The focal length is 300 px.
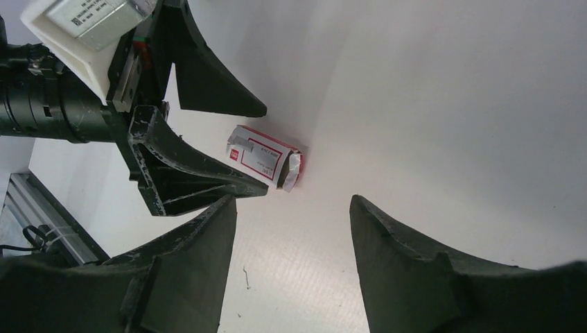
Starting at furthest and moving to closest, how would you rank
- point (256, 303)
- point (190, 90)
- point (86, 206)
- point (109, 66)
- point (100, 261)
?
point (86, 206)
point (100, 261)
point (256, 303)
point (190, 90)
point (109, 66)

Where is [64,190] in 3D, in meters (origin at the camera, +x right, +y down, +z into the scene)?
(-0.391, 0.041, 0.506)

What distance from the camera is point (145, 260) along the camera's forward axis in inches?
2.83

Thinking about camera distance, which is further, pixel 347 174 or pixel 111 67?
pixel 347 174

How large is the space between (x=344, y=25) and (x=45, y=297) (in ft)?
0.871

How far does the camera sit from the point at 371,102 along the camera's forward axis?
9.24 inches

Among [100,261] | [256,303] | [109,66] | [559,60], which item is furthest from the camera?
[100,261]

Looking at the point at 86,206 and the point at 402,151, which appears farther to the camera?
the point at 86,206

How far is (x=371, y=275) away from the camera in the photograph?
108 mm

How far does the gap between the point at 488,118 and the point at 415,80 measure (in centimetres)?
5.6

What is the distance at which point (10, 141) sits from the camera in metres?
0.610

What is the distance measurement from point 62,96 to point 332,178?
0.190 m

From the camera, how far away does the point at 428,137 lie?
210 millimetres

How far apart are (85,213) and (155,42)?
396 mm

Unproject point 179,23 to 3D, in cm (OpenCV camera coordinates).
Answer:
(-7.9, -9.8, 20.5)

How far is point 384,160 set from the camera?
0.740 feet

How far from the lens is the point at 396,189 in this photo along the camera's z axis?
0.720ft

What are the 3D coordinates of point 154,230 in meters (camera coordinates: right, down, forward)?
(-0.170, 0.079, 0.367)

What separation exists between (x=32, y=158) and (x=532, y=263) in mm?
783

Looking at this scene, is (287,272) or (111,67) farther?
(287,272)

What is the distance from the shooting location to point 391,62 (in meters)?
0.229

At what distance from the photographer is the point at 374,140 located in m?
0.231

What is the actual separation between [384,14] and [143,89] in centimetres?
18.7
